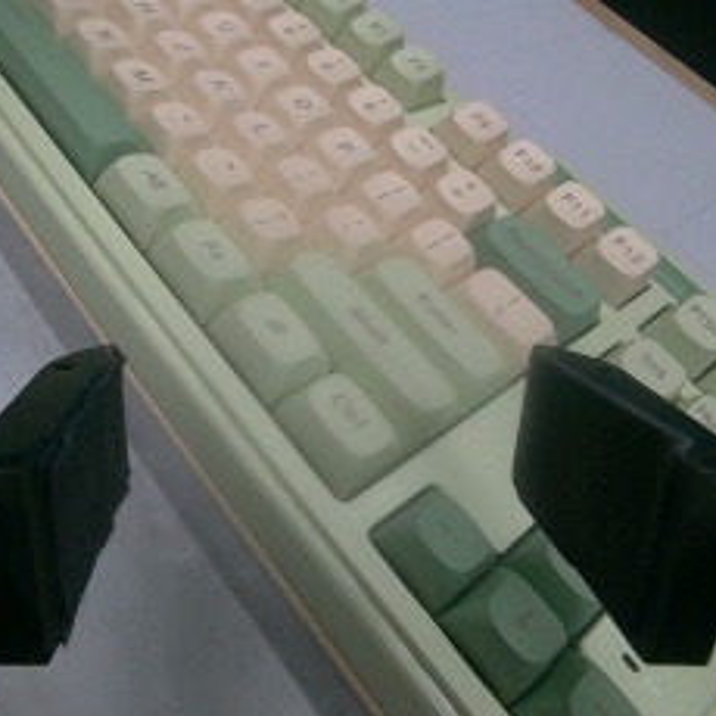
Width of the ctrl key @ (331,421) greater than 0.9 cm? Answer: Yes.
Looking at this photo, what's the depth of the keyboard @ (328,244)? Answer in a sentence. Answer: It's 16.3 cm away.
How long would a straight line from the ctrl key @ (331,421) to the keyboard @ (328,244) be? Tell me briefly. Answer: Just about 5.1 cm.
